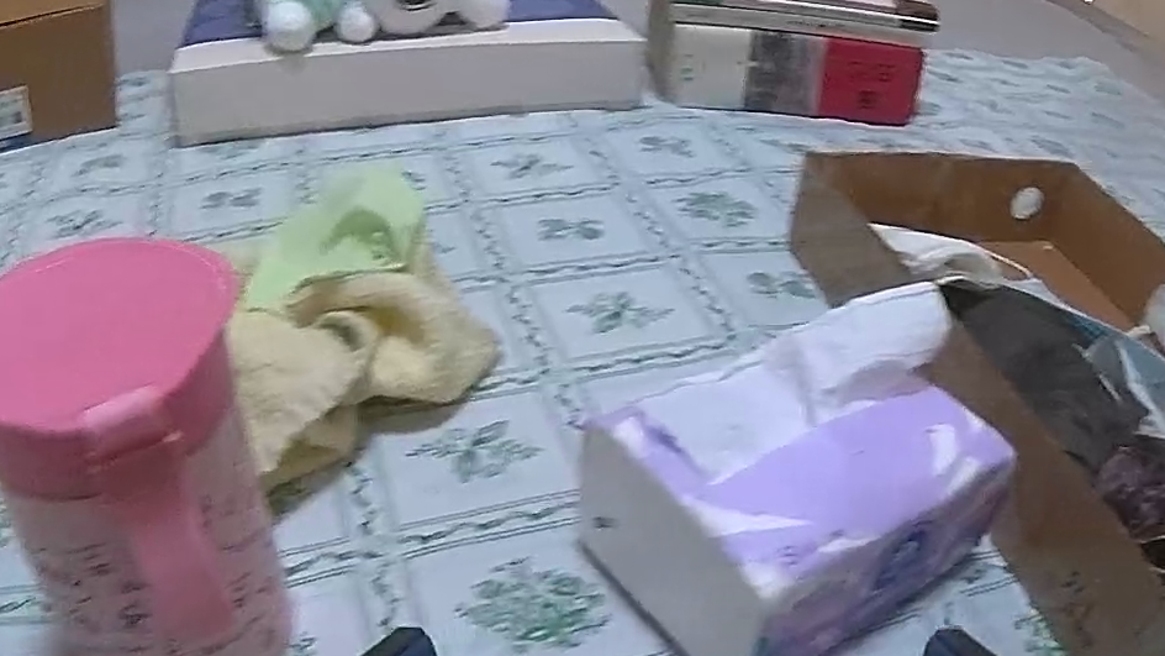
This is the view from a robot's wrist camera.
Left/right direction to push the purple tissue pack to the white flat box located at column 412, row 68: left.
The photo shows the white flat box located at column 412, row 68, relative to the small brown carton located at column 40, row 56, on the right.
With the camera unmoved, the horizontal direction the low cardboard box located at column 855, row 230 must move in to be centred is left.
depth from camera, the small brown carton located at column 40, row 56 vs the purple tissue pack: farther
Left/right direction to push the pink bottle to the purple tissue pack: right.
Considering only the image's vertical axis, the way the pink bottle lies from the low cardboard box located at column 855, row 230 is down.
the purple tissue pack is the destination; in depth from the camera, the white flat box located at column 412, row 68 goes closer
